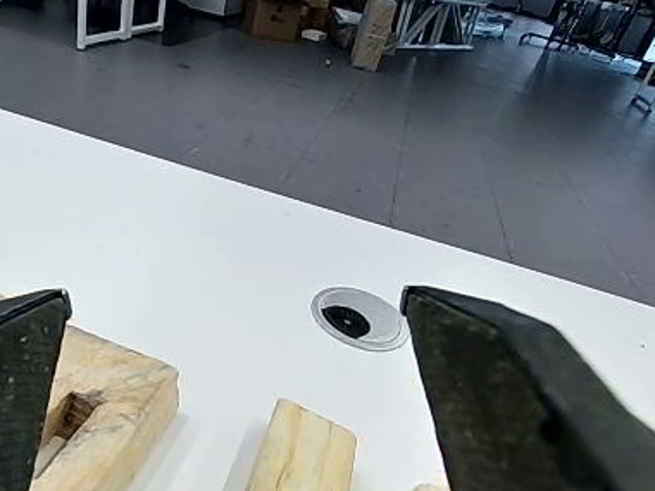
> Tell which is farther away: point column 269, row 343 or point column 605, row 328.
Farther: point column 605, row 328
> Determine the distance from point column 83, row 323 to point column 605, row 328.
That's roughly 337 mm.
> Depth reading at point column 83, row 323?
About 254 mm.
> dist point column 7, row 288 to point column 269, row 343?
It comes to 145 mm.
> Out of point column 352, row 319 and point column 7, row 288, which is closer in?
It looks like point column 7, row 288 is nearer.
